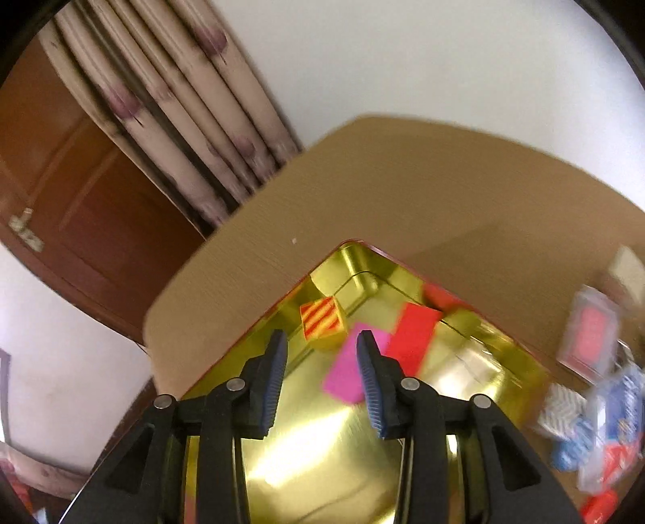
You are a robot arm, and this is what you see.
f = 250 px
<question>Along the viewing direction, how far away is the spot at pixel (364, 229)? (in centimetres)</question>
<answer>Somewhere near 25.2 centimetres.</answer>
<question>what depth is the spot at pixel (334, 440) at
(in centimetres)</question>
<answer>15.4 centimetres or so.</answer>
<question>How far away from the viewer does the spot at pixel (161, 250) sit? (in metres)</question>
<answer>0.673 metres, roughly.</answer>
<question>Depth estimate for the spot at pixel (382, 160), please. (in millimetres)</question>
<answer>Depth: 315 millimetres.</answer>
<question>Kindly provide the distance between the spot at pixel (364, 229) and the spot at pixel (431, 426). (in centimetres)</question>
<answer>They're about 21.7 centimetres apart.</answer>
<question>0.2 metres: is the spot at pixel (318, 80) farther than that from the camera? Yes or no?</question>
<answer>Yes.</answer>
